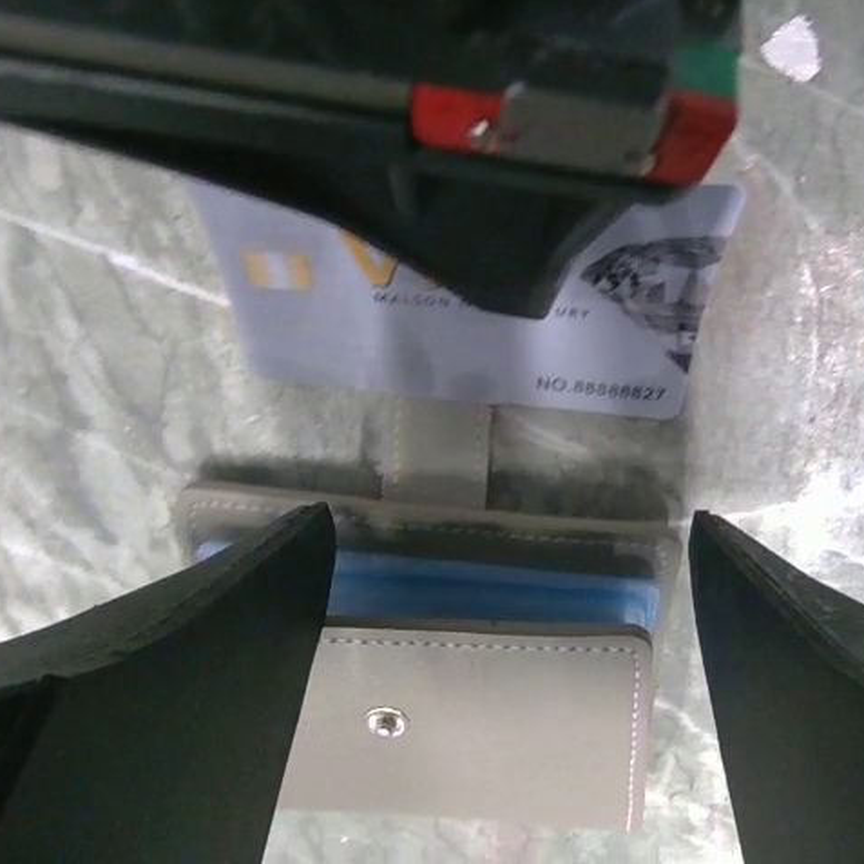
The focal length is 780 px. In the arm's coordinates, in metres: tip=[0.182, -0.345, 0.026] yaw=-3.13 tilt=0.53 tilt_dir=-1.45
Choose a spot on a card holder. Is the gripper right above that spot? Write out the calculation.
Card holder: pixel (477, 701)
Where the gripper would land: (517, 491)
Error right in the picture ≈ -0.006 m
Error up in the picture ≈ -0.039 m
Picture right, in the arm's axes = (cos(yaw), sin(yaw)) = (cos(-3.13), sin(-3.13)) = (-1.000, -0.012)
Picture up, in the arm's axes = (-sin(yaw), cos(yaw)) = (0.012, -1.000)
Move = error right × picture right + error up × picture up = -0.006 × (-1.000, -0.012) + (-0.039) × (0.012, -1.000) = (0.006, 0.039) m
Target = tip + move = (0.182, -0.345) + (0.006, 0.039) = (0.188, -0.306) m
Distance to move = √(0.006² + 0.039²) = 0.039 m
Lined up (within 0.02 m)? 0.039 ≥ 0.02, so no
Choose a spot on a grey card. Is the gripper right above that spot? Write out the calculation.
Grey card: pixel (348, 321)
Where the gripper would land: (517, 491)
Error right in the picture ≈ -0.033 m
Error up in the picture ≈ 0.036 m
Picture right, in the arm's axes = (cos(yaw), sin(yaw)) = (cos(-3.13), sin(-3.13)) = (-1.000, -0.012)
Picture up, in the arm's axes = (-sin(yaw), cos(yaw)) = (0.012, -1.000)
Move = error right × picture right + error up × picture up = -0.033 × (-1.000, -0.012) + 0.036 × (0.012, -1.000) = (0.033, -0.036) m
Target = tip + move = (0.182, -0.345) + (0.033, -0.036) = (0.215, -0.381) m
Distance to move = √(0.033² + (-0.036)²) = 0.049 m
Lined up (within 0.02 m)? 0.049 ≥ 0.02, so no
